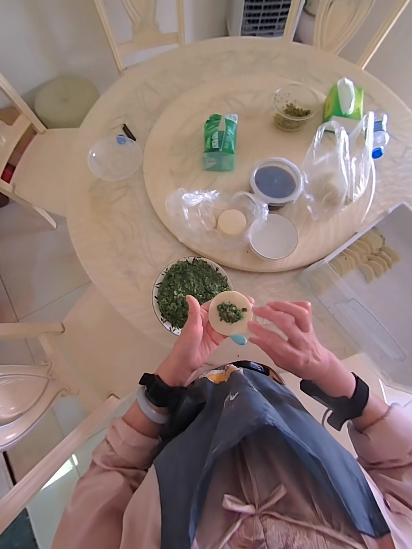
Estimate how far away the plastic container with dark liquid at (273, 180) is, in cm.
62.6
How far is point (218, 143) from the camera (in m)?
0.622
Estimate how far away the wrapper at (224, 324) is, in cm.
36.6
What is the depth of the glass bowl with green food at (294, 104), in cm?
71.1
